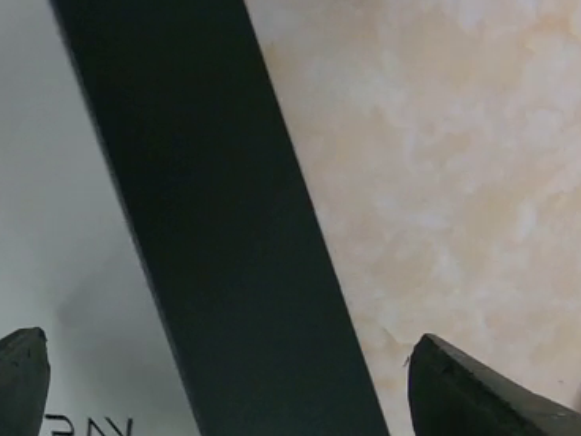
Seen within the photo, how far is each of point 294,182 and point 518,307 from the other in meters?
0.17

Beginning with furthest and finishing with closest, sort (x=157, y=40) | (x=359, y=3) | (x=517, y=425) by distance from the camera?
(x=359, y=3)
(x=157, y=40)
(x=517, y=425)

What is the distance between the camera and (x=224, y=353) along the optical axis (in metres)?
0.38

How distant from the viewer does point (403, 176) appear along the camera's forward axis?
39.8 centimetres

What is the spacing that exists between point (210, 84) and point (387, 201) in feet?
0.40

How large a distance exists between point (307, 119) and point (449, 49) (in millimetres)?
90

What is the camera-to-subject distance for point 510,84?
410 mm

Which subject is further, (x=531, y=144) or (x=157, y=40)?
(x=531, y=144)

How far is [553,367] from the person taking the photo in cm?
46.4

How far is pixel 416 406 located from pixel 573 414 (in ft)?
0.16

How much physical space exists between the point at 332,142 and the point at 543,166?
13.8 centimetres

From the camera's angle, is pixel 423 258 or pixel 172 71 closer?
pixel 172 71

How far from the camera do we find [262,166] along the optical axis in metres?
0.37

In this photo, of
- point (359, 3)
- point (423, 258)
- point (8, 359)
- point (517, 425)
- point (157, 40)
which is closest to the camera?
point (517, 425)

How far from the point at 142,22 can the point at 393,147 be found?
153mm

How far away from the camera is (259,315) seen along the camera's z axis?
385 mm

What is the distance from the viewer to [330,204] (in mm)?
387

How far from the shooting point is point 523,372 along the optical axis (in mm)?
456

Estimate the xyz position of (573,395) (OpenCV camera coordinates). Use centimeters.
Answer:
(19.1, 12.1, 47.5)

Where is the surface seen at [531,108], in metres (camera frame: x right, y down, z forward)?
(0.138, -0.063, 0.417)

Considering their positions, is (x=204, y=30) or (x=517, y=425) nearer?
(x=517, y=425)

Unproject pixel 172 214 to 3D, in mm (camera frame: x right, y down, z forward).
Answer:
(-63, -2, 356)

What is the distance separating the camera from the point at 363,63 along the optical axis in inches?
14.85
